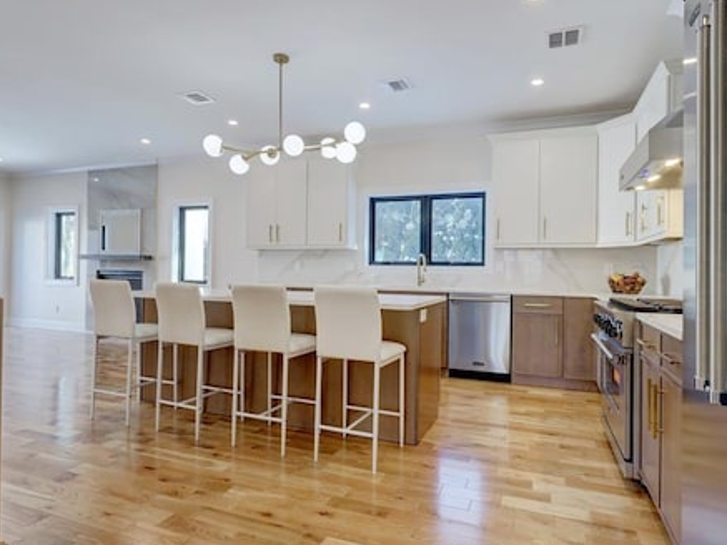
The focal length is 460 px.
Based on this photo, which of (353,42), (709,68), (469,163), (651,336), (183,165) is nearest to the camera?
(709,68)

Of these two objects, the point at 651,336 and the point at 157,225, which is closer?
the point at 651,336

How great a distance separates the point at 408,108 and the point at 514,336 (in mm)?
2571

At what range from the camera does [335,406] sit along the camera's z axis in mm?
3250

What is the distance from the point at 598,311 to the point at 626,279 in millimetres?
681

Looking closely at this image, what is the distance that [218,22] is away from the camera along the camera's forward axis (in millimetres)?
3156

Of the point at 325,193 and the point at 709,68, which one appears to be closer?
the point at 709,68

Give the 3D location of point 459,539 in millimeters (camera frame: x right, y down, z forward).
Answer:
(411, 1125, 1948)

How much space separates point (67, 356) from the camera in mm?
5840

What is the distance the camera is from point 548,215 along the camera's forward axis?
15.4ft

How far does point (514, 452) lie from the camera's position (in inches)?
112

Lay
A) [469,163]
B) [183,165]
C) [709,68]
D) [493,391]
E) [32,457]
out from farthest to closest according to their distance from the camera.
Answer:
[183,165], [469,163], [493,391], [32,457], [709,68]

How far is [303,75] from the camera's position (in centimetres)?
400

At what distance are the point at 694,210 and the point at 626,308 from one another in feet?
5.24

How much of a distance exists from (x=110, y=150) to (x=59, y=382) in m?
3.72

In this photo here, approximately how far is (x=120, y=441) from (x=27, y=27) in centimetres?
291

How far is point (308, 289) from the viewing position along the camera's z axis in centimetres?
562

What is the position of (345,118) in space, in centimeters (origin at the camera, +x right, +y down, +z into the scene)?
(-19, -170, 514)

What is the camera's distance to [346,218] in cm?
563

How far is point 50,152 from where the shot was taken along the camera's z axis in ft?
23.0

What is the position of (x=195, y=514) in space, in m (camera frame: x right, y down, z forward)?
(-0.76, 1.11, 2.18)

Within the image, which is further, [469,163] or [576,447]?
[469,163]

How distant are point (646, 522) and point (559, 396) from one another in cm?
213
